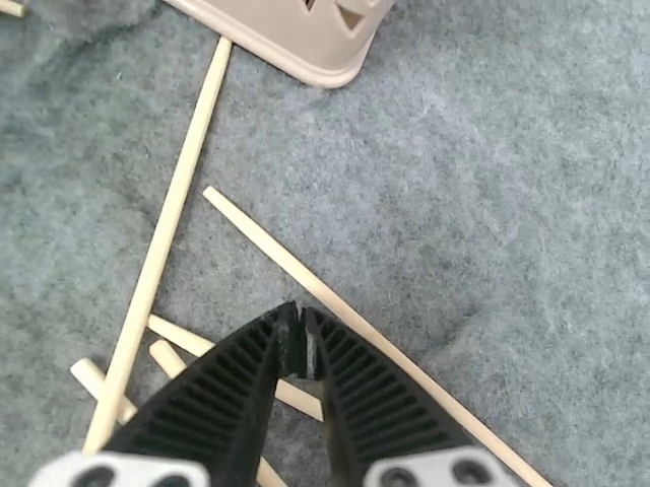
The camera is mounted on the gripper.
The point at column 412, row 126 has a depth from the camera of 19.3 centimeters.
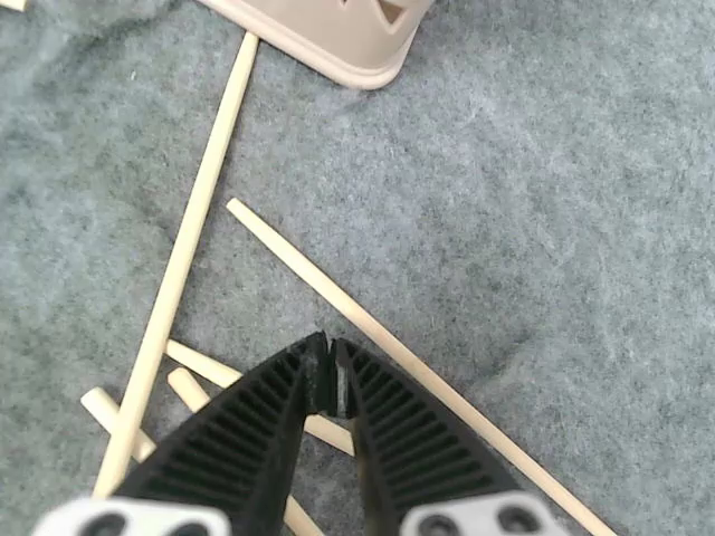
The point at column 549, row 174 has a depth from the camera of 20.2 centimeters.
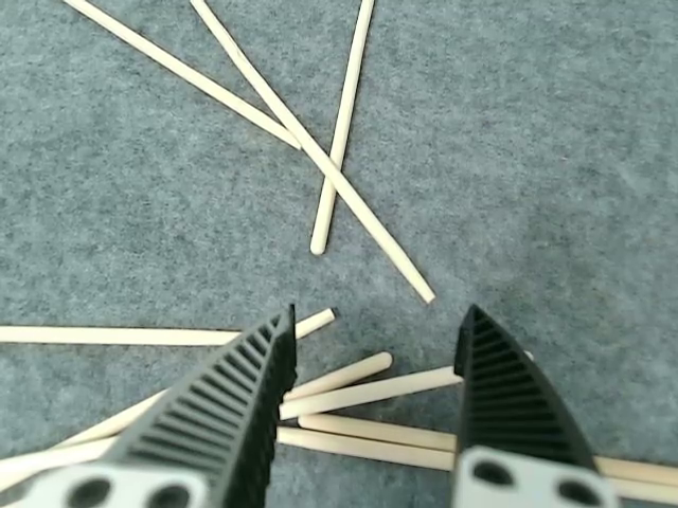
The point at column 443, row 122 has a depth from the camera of 20.3 centimeters.
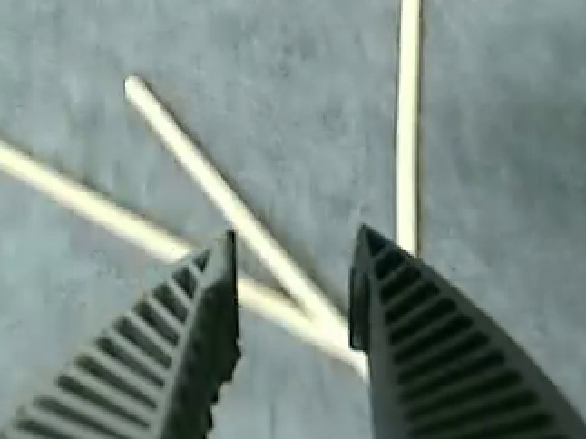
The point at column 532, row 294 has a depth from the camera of 24.0 centimeters.
